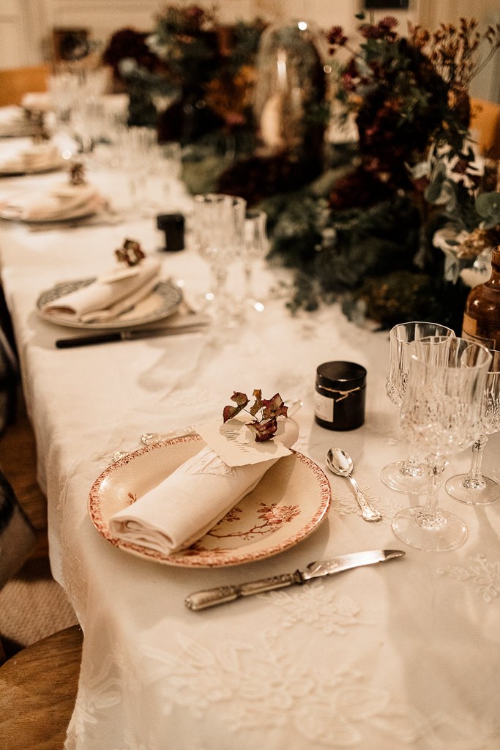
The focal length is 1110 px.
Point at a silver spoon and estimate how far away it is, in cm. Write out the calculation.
Location: (345, 471)
Edge pixels: (331, 447), (375, 520)
Apparent span = √((375 − 331)² + (520 − 447)²) = 85 px
Real span ≈ 9.0 cm
Distance from the camera = focal length × real span / apparent span = 1110 × 9.0 / 85 = 117.5 cm
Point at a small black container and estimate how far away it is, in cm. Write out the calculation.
Location: (340, 395)
Edge pixels: (338, 429), (342, 362)
Apparent span = √((342 − 338)² + (429 − 362)²) = 67 px
Real span ≈ 7.7 cm
Distance from the camera = focal length × real span / apparent span = 1110 × 7.7 / 67 = 127.6 cm
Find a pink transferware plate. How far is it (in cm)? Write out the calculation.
Location: (239, 527)
Edge pixels: (91, 496), (324, 513)
Apparent span = √((324 − 91)² + (513 − 496)²) = 234 px
Real span ≈ 22.9 cm
Distance from the camera = focal length × real span / apparent span = 1110 × 22.9 / 234 = 108.6 cm
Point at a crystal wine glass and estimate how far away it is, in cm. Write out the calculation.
Location: (440, 431)
Edge pixels: (427, 551), (452, 338)
Apparent span = √((452 − 427)² + (551 − 338)²) = 214 px
Real span ≈ 19.9 cm
Distance from the camera = focal length × real span / apparent span = 1110 × 19.9 / 214 = 103.2 cm
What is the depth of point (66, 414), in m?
1.32
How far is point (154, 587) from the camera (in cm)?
100.8
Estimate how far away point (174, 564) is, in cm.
99.9
